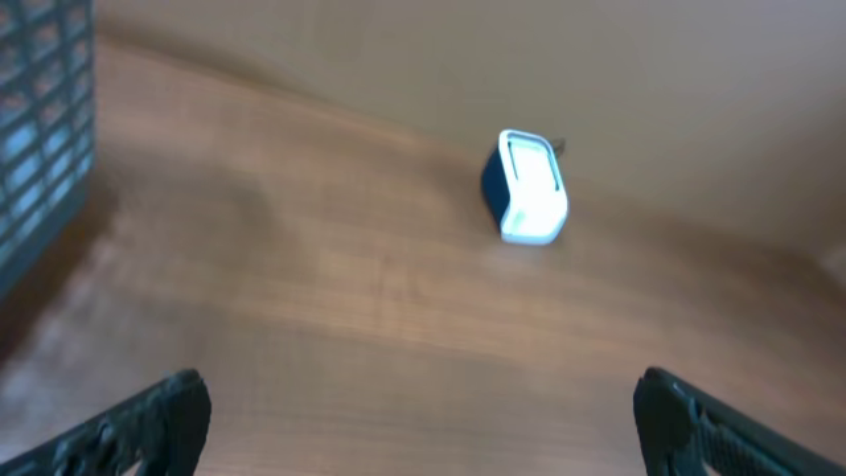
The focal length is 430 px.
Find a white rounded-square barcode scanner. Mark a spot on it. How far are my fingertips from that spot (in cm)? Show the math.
Where the fingertips would meet: pixel (421, 391), depth ≈ 9.5 cm
White rounded-square barcode scanner: pixel (524, 191), depth ≈ 52.4 cm
Ahead = object depth − fingertip depth = 52.4 − 9.5 = 42.9 cm
Right of the fingertips ≈ 12.1 cm
Down from the fingertips ≈ -9.3 cm
Total distance = √(ahead² + right² + down²) = √(42.9² + 12.1² + (-9.3)²) = 45.5 cm
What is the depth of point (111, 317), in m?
0.306
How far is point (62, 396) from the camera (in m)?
0.262
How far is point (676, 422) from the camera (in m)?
0.078
